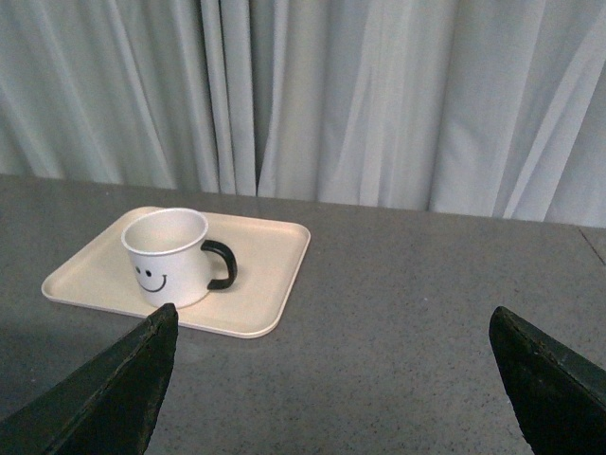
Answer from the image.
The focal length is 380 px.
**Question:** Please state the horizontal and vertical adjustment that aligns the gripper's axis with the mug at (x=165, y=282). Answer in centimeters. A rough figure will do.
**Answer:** Left by 16 centimeters, down by 19 centimeters

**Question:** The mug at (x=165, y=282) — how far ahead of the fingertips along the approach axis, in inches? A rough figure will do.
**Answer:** 10 inches

